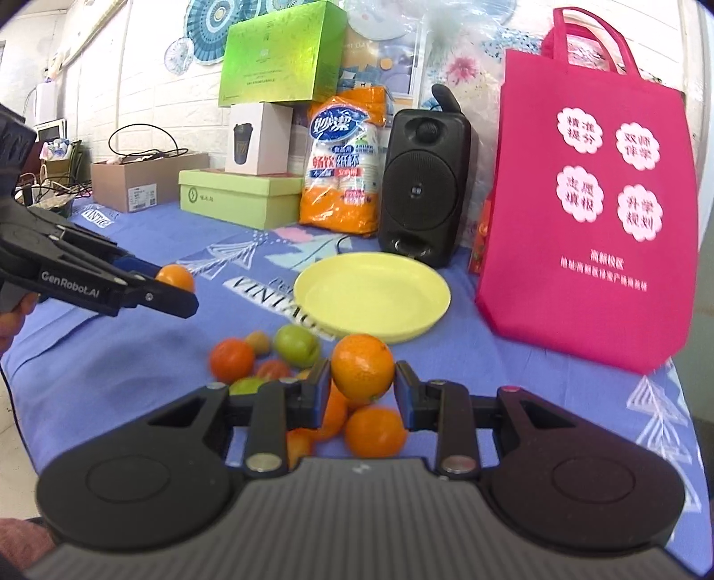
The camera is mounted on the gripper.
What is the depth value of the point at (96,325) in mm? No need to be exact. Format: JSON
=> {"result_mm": 290}
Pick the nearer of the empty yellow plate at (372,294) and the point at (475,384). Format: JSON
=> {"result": "point at (475,384)"}
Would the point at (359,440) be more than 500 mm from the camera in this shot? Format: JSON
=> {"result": false}
